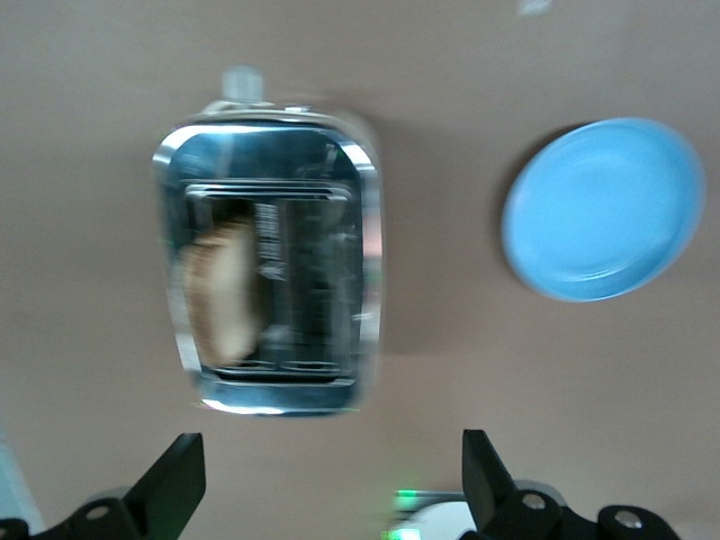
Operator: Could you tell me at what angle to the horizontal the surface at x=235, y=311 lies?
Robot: 75 deg
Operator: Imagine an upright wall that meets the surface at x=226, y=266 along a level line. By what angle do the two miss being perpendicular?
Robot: 75 deg
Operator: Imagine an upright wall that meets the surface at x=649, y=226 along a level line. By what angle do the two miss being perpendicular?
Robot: 6 deg
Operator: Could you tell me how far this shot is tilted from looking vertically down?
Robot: 22 deg
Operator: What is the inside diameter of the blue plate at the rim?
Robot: 18.9 cm
